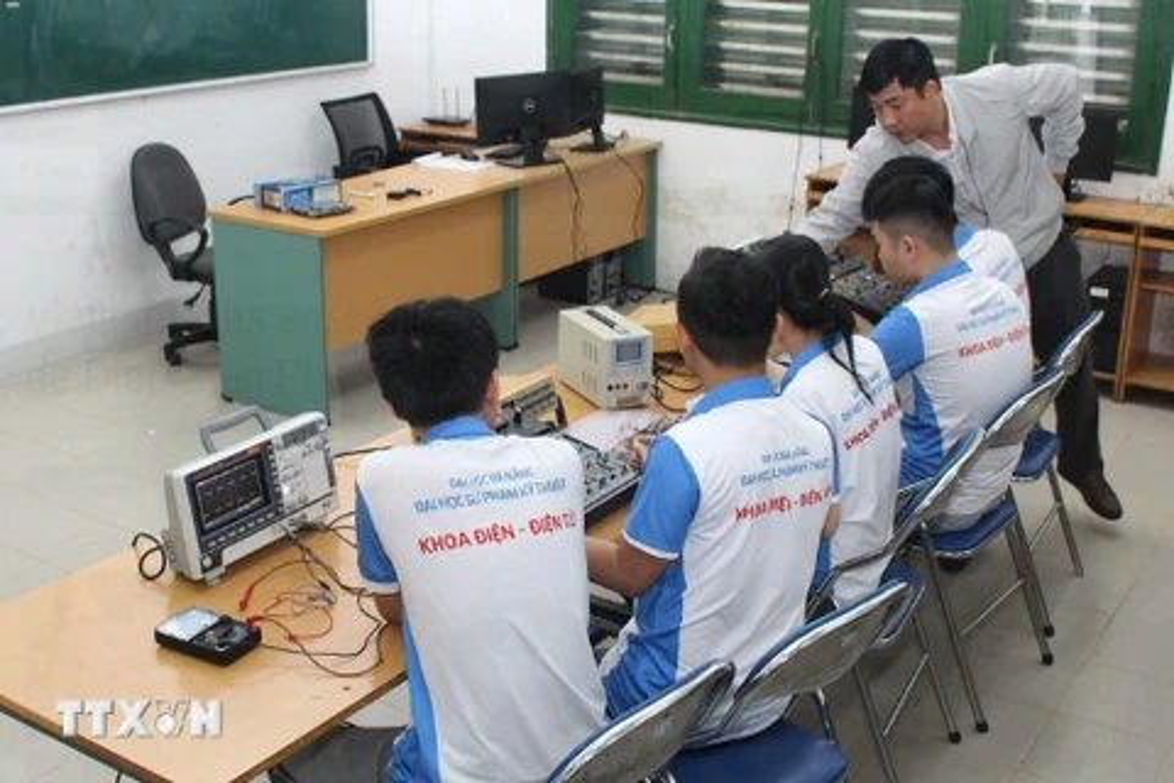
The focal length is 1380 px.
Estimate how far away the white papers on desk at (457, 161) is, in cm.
626.2
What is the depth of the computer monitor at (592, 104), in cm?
652.7
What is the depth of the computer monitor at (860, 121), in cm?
611.7
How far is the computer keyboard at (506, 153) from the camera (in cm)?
642.0
